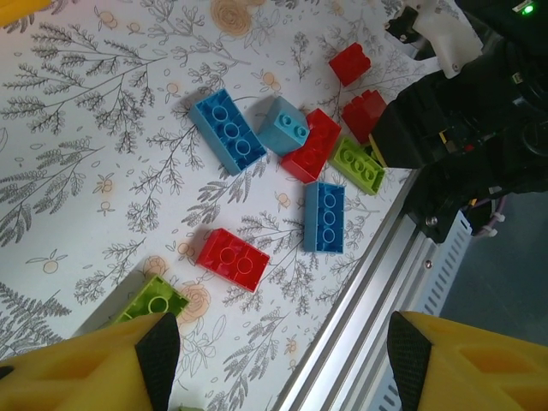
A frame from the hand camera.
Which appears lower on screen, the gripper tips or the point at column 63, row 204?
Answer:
The gripper tips
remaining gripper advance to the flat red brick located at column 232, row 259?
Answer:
142 mm
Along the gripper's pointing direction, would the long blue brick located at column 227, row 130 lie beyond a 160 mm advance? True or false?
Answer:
True
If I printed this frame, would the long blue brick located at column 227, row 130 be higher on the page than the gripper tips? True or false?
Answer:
True
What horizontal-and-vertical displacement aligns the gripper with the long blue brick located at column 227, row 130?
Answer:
44 mm to the left; 7 mm up
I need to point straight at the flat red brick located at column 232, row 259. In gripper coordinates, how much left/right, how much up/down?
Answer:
36 mm to the left; 77 mm down
